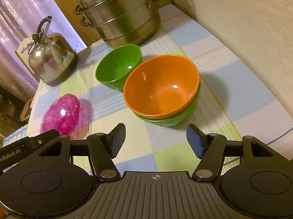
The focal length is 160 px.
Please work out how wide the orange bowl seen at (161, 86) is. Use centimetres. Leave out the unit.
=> 15.0
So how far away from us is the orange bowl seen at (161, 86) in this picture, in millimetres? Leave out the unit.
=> 387
